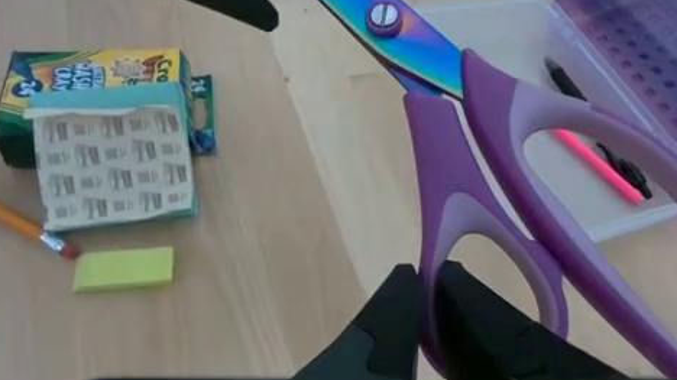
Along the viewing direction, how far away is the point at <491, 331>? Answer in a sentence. As far as I can tell, the point at <491, 331> is 0.069 m from the camera.
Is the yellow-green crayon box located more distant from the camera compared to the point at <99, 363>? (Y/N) Y.
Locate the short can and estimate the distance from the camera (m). The camera can't see the short can from here.
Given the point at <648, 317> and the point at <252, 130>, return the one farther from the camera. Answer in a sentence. When the point at <648, 317> and the point at <252, 130> are compared by camera distance, the farther is the point at <252, 130>.
